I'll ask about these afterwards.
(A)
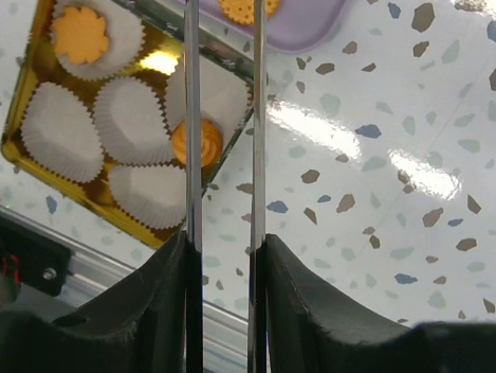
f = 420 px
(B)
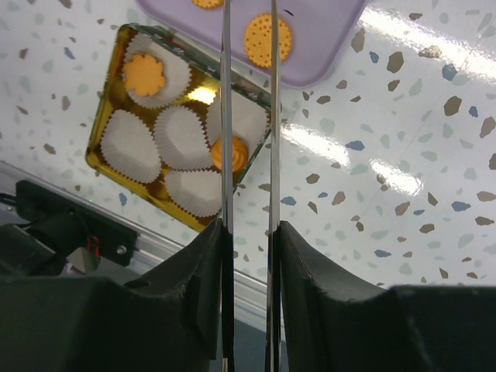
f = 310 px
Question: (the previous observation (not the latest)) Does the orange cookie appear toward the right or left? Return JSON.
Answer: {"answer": "left"}

